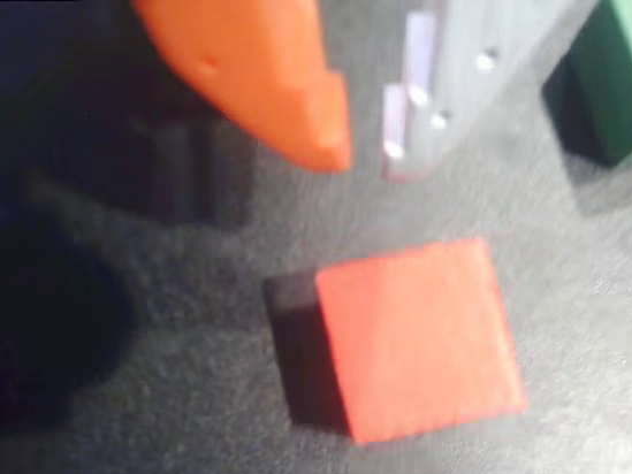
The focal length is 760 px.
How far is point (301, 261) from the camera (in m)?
0.15
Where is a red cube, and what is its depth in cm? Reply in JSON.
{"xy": [423, 348], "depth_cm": 11.8}
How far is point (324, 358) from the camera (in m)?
0.14
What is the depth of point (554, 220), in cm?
15.0
